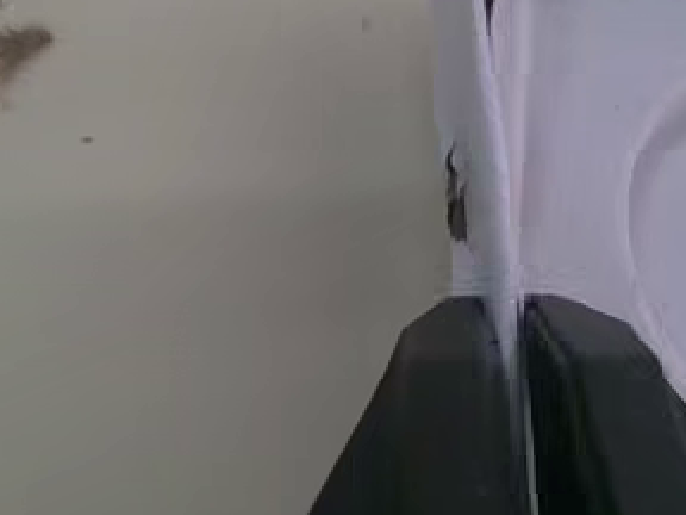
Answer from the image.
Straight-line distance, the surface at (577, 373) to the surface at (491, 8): 5.5 centimetres.
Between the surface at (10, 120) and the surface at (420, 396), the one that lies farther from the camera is the surface at (10, 120).
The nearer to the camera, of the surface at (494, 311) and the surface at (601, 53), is the surface at (494, 311).
